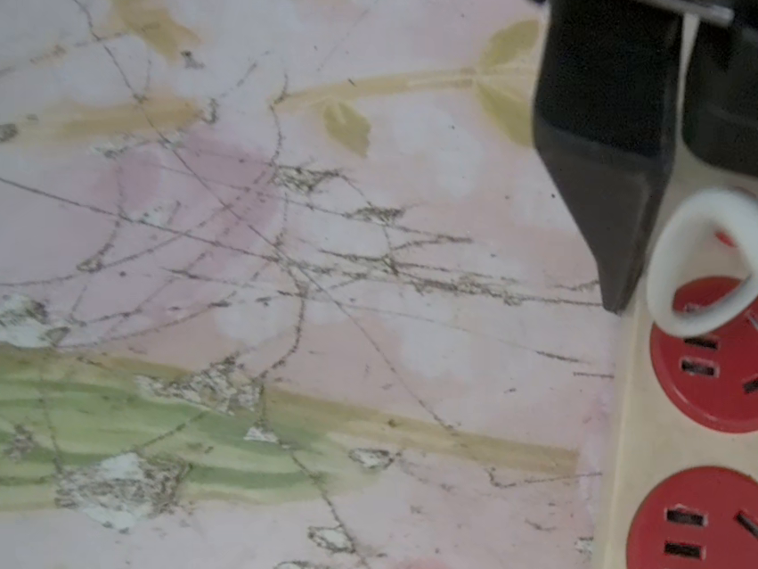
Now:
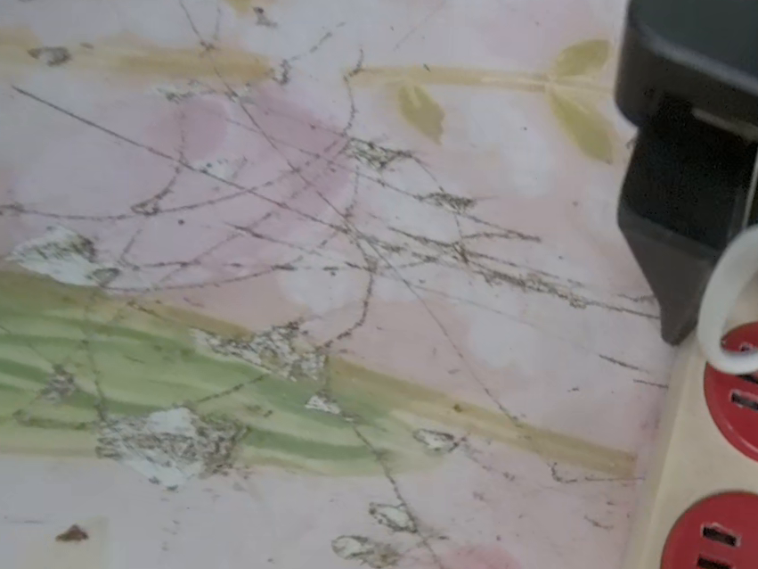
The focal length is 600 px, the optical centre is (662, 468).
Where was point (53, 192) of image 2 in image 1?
[8, 262]
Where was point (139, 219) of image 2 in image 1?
[84, 277]
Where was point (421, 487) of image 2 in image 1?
[358, 506]
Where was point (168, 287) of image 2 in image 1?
[114, 338]
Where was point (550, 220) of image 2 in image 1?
[481, 218]
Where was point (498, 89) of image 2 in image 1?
[424, 90]
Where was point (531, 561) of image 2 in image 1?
out of view
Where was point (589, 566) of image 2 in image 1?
out of view
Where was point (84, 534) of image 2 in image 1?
out of view
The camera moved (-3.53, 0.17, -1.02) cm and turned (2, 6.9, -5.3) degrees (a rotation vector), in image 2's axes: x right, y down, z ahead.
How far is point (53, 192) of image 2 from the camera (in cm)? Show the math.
Match in image 1: (8, 262)
Lens distortion: small, but non-square pixels can throw off triangulation
Depth ≈ 15.2 cm
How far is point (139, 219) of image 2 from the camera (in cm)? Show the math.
Match in image 1: (84, 277)
Lens distortion: small, but non-square pixels can throw off triangulation
Depth ≈ 15.6 cm
